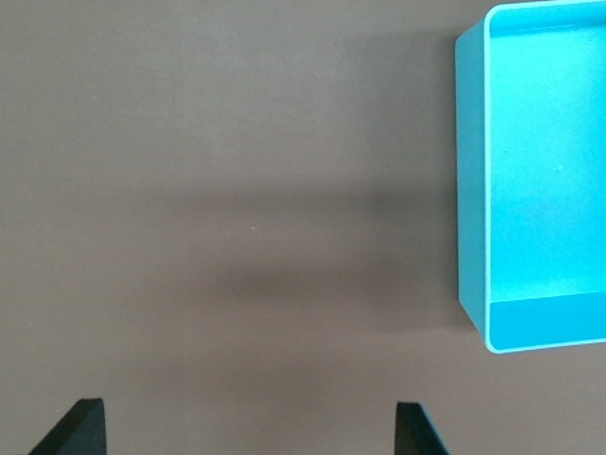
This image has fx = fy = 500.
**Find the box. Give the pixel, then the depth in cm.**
(568,154), 55 cm

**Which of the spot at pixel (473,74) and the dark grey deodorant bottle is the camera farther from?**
I can't see the dark grey deodorant bottle here.

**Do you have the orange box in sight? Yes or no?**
No.

